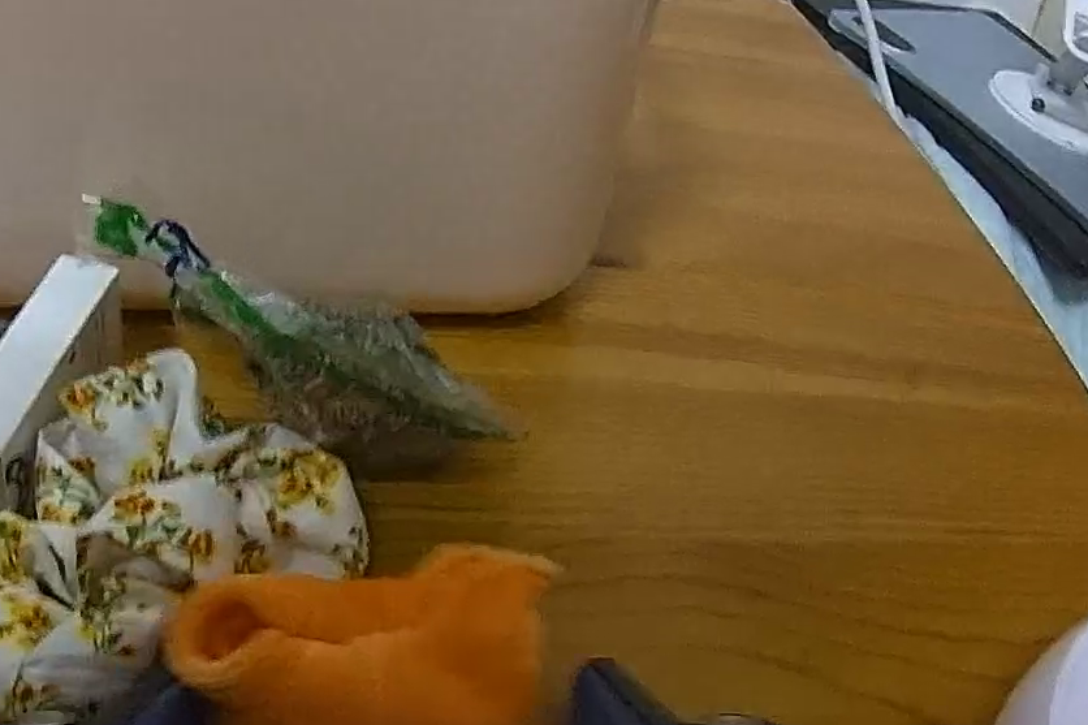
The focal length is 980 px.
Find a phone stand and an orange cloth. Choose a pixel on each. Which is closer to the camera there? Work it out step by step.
Phone stand: pixel (1057, 126), depth ≈ 49.3 cm
Orange cloth: pixel (375, 686), depth ≈ 14.9 cm
Comparison: 14.9 < 49.3
Closer to the camera: orange cloth
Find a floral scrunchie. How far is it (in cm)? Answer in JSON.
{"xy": [134, 530], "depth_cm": 16.9}
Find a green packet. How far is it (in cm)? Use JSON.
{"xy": [329, 348], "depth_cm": 18.0}
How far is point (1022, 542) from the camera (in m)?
0.209
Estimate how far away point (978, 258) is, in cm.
30.1
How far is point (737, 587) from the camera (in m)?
0.196
